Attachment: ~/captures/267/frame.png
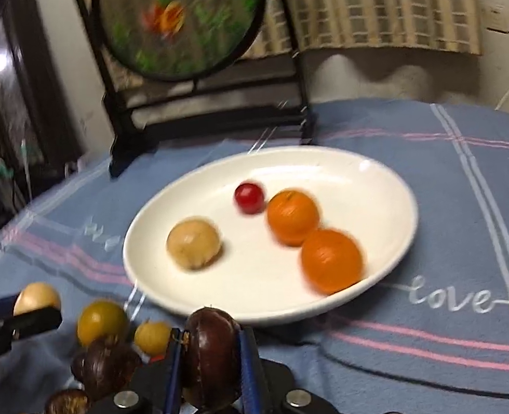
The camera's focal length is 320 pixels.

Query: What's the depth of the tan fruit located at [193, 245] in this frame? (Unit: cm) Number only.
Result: 24.9
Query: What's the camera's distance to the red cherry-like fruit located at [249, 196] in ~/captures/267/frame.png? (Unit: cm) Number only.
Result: 31.0
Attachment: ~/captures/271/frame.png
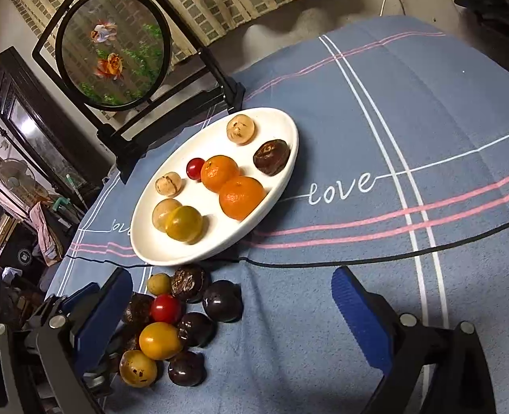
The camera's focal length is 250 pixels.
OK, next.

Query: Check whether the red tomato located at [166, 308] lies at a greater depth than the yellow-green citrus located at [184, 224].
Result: no
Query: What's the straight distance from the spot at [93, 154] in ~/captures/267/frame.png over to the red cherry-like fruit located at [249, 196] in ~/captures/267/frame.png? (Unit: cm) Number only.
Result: 156.1
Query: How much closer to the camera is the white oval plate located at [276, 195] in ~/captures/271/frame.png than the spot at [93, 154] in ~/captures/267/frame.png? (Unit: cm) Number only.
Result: 136.3
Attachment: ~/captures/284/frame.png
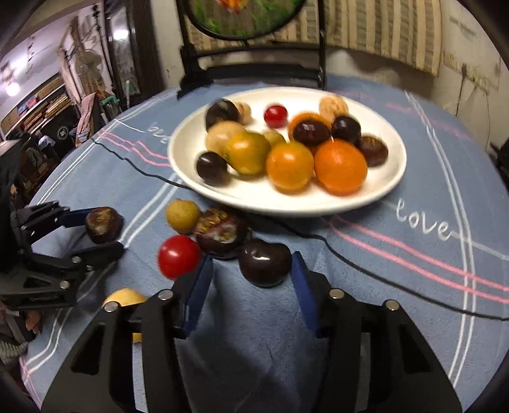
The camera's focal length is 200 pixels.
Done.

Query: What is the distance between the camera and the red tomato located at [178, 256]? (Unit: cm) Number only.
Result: 11.4
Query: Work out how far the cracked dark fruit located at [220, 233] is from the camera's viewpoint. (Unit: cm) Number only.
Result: 12.7
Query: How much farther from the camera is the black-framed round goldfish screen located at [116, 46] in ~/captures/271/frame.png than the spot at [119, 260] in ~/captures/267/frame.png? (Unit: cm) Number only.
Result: 6.4
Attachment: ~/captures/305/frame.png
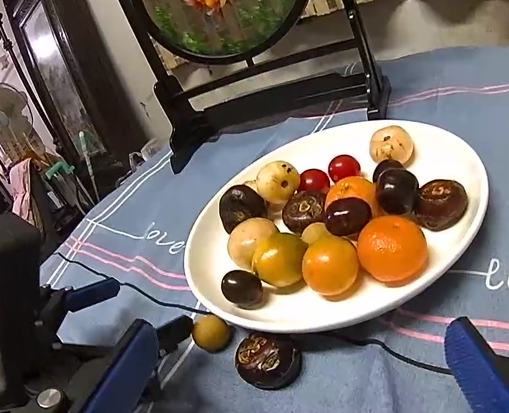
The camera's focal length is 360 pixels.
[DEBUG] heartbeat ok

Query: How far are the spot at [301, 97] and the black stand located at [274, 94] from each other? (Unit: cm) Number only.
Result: 4.6
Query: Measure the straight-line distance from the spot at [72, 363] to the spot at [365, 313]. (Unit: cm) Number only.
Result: 16.7
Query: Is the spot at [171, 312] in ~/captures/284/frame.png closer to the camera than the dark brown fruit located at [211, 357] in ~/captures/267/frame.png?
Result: yes
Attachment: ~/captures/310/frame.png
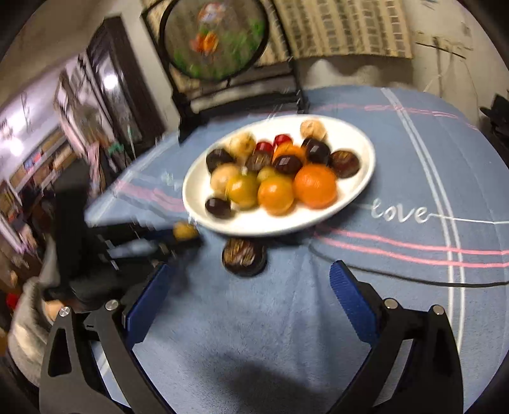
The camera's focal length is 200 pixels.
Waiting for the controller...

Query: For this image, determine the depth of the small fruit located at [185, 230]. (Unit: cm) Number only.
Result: 21.1
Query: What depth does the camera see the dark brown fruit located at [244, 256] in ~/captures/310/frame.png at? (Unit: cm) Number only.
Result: 17.0
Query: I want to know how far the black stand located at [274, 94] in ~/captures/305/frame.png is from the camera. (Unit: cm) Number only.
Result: 52.4
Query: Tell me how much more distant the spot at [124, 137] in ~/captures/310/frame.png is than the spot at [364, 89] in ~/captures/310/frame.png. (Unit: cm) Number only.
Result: 111.7
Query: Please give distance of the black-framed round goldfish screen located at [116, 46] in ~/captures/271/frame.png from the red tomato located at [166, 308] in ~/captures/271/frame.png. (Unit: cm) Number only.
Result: 50.3
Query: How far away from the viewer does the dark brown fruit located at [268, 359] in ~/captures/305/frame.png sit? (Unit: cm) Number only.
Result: 19.8
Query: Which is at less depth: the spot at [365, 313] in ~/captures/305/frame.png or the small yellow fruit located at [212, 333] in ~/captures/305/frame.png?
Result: spot at [365, 313] in ~/captures/305/frame.png
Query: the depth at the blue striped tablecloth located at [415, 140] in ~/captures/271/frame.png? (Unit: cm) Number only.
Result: 18.5
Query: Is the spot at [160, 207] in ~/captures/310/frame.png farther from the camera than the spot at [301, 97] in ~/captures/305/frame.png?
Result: no
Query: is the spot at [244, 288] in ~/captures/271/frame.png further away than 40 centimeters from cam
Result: no
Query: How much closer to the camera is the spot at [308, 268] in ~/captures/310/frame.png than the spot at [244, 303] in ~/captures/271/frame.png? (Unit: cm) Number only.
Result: 3.9
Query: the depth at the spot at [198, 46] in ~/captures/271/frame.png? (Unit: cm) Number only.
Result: 38.1
